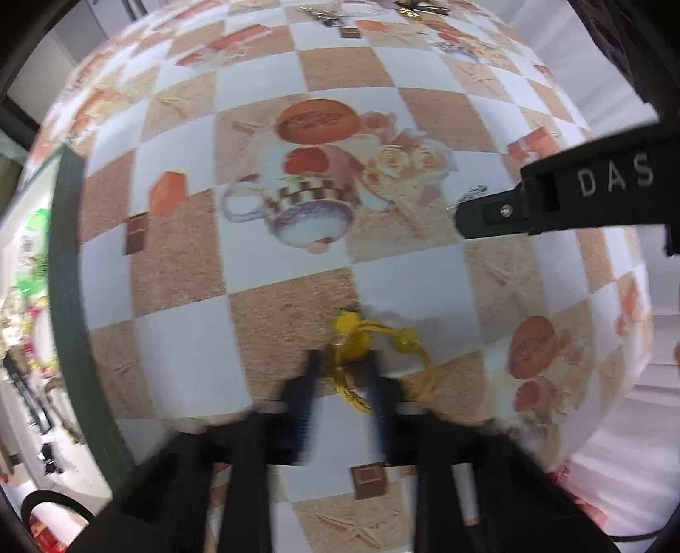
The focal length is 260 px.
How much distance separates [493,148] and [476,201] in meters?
0.10

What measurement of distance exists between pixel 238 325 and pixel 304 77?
0.18m

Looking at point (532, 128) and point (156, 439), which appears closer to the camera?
point (156, 439)

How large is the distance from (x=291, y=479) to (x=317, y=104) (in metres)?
0.23

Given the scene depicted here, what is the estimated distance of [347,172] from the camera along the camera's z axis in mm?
140

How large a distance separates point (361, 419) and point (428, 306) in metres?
0.07

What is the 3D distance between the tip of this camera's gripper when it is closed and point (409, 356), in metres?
0.04

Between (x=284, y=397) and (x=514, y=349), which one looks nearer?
(x=284, y=397)

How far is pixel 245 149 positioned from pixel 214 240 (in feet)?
0.20

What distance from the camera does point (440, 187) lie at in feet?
0.47

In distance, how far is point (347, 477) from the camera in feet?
0.40

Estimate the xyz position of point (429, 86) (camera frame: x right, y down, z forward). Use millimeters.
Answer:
(70, -164, 155)

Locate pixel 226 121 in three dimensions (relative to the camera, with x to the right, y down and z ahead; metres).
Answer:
(-0.078, -0.113, 0.137)

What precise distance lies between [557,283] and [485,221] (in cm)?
10.9

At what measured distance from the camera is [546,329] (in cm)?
14.4

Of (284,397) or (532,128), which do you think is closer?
(284,397)

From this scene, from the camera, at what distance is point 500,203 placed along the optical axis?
89 mm

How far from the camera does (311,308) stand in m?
0.13

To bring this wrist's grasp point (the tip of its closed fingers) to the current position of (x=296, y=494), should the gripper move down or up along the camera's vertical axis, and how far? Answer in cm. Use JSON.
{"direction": "down", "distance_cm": 8.5}

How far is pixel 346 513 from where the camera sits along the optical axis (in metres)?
0.12

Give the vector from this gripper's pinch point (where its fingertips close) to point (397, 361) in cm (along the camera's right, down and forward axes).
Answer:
(2.9, 0.2, 0.2)

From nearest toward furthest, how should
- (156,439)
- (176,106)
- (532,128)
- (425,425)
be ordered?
(425,425)
(156,439)
(176,106)
(532,128)

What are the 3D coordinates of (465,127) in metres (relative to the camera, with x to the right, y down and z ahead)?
(0.091, -0.122, 0.153)

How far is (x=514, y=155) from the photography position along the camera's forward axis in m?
0.16

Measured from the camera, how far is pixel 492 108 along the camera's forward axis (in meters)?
0.16

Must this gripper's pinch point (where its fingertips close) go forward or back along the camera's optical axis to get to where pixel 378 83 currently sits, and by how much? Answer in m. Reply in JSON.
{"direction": "forward", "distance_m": 0.020}

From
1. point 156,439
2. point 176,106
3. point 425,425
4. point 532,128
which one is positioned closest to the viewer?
point 425,425
